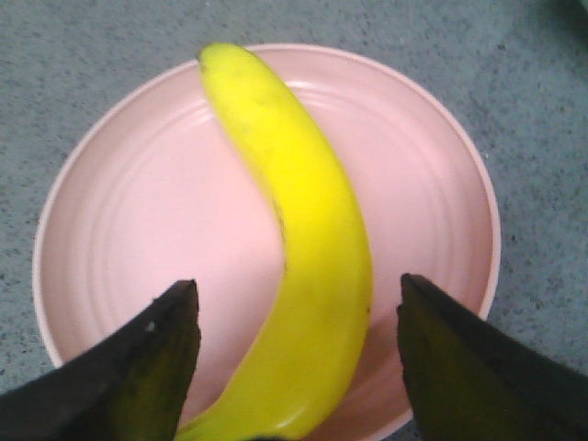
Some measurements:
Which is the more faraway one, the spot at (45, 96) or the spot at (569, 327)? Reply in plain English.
Between the spot at (45, 96) and the spot at (569, 327), the object deeper in the scene is the spot at (45, 96).
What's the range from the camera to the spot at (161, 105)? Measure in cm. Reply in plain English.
The camera sees the spot at (161, 105) at a depth of 24 centimeters.
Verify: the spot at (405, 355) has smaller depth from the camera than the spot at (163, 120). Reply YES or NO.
YES.
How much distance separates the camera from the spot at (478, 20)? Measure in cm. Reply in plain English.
The depth of the spot at (478, 20) is 28 centimeters.
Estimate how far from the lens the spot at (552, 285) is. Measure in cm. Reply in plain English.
The camera is separated from the spot at (552, 285) by 20 centimeters.
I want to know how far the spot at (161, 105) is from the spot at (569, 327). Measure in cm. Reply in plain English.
Measured in 3D, the distance from the spot at (161, 105) to the spot at (569, 327) is 22 centimeters.
